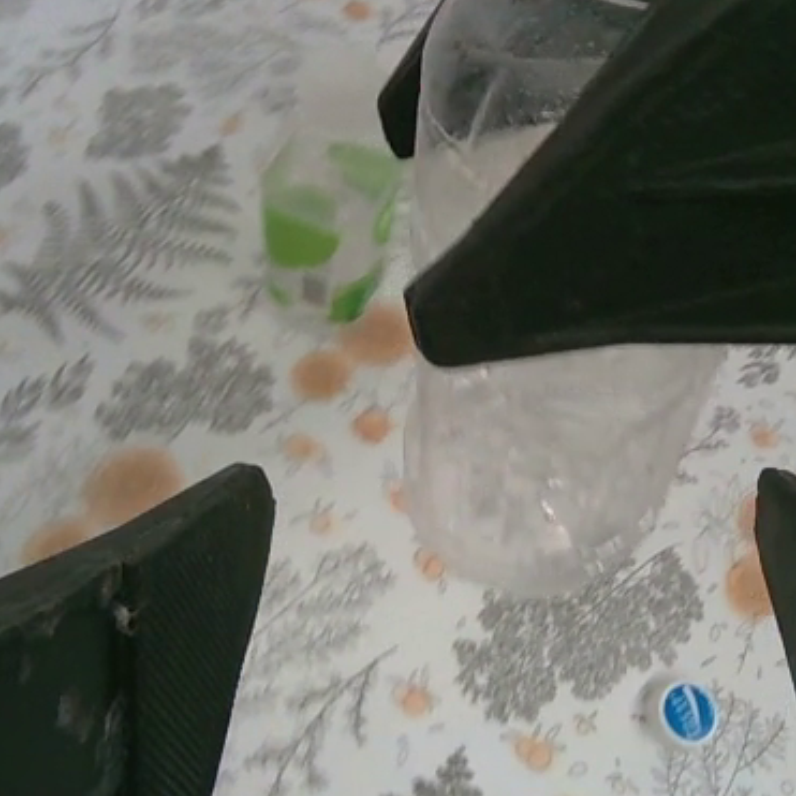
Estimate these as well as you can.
Input: What's the depth of the bottle seen at 546,20 in this frame, in centimeters? Number only.
Output: 11.3
Input: Determine whether the white cap seen at 679,709 is narrower than 2 cm. (Y/N)
Output: N
Input: So how far away from us is the white cap seen at 679,709 in this picture, in centimeters? Number only.
Output: 37.9
